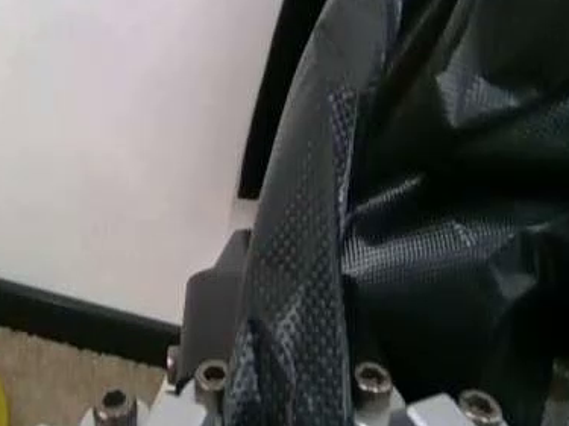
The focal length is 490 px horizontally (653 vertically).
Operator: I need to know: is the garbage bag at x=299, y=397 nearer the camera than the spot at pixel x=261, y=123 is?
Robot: yep
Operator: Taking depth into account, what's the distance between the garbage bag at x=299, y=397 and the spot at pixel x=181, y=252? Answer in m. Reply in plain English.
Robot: The segment joining the garbage bag at x=299, y=397 and the spot at pixel x=181, y=252 has a length of 0.452 m.
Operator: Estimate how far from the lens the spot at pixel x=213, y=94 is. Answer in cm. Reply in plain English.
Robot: Along the camera's viewing axis, the spot at pixel x=213, y=94 is 45.6 cm out.
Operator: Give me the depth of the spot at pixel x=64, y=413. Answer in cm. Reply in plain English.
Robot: The distance between the lens and the spot at pixel x=64, y=413 is 48.5 cm.
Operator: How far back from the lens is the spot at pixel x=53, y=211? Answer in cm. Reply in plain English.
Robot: The distance between the lens and the spot at pixel x=53, y=211 is 47.9 cm.
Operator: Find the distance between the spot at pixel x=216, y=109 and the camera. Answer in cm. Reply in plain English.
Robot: The spot at pixel x=216, y=109 is at a depth of 46.2 cm.
